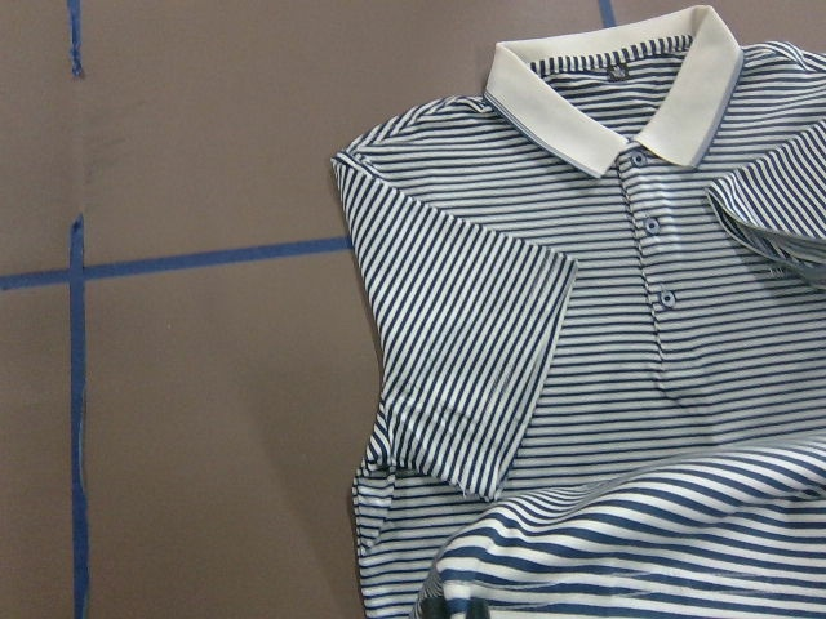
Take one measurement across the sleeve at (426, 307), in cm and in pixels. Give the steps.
Physical span: about 17.5 cm
Edges: (378, 466), (455, 217)
Apparent span = sqrt((455 - 378)^2 + (466 - 217)^2) = 261 px
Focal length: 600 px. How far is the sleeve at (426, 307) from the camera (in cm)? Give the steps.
Distance from the camera = focal length * physical span / apparent span = 600 * 17.5 / 261 = 40.2 cm
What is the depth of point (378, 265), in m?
0.409
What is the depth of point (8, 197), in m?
0.419
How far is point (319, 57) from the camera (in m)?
0.444
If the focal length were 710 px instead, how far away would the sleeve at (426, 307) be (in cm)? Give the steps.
Distance from the camera = focal length * physical span / apparent span = 710 * 17.5 / 261 = 47.6 cm
